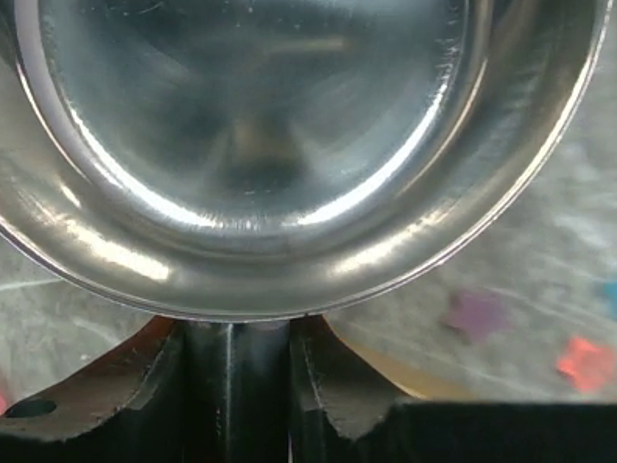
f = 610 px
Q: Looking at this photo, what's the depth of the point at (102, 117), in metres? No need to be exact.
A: 0.10
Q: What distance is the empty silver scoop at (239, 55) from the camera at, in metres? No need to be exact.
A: 0.11
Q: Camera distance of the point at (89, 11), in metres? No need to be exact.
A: 0.10
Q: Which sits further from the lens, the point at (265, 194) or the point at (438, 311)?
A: point at (438, 311)
